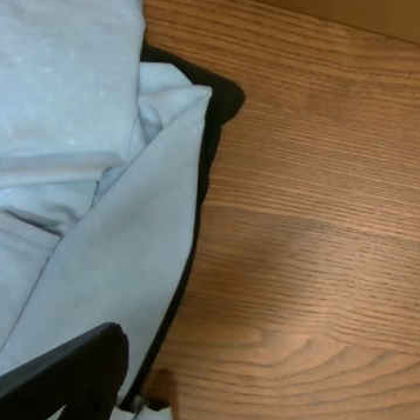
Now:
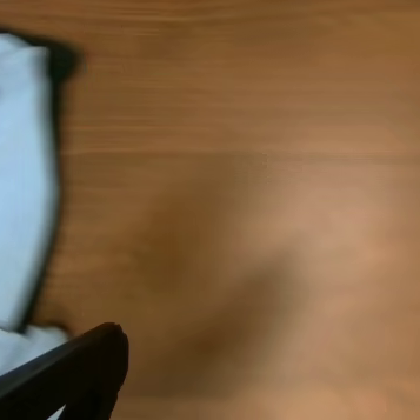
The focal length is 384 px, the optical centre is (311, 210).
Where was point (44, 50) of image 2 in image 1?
[213, 87]
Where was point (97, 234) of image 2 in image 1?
[224, 302]
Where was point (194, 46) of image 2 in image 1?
[365, 109]
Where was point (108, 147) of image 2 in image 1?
[255, 205]
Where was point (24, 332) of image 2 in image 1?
[130, 405]
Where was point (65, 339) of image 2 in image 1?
out of view
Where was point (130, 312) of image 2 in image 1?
[243, 397]
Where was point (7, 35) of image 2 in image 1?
[174, 63]
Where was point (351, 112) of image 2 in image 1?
out of view
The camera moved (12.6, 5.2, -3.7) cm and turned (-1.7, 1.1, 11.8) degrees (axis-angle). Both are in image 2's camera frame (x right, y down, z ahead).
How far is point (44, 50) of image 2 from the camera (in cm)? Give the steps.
In image 1: (213, 87)
Lens distortion: small
Corrected for the turn = (213, 87) rotated by (1.7, -1.1, -11.8) degrees = (180, 98)
Shift in x = 180 − 44 = 136 px
Pixels from centre = 180 − 311 = -131 px
Depth = (focal length × move right − pixels from centre × move ahead) ÷ shift = (384 × 12.6 − (-131) × (-3.7)) ÷ 136 = (4838.4 − 484.7) ÷ 136 = 4353.7 ÷ 136 = 32.0 cm
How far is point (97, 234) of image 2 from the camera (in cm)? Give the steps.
In image 1: (224, 302)
Lens distortion: small
Corrected for the turn = (224, 302) rotated by (1.7, -1.1, -11.8) degrees = (236, 307)
Shift in x = 236 − 97 = 139 px
Pixels from centre = 236 − 311 = -75 px
Depth = (focal length × move right − pixels from centre × move ahead) ÷ shift = (384 × 12.6 − (-75) × (-3.7)) ÷ 139 = (4838.4 − 277.5) ÷ 139 = 4560.9 ÷ 139 = 32.8 cm
